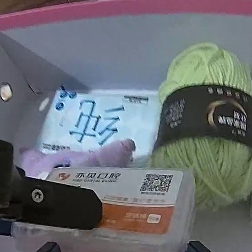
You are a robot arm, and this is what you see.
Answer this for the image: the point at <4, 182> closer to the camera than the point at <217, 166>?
yep
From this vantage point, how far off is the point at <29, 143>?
roughly 33.4 centimeters
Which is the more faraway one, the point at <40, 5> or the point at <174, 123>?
the point at <40, 5>
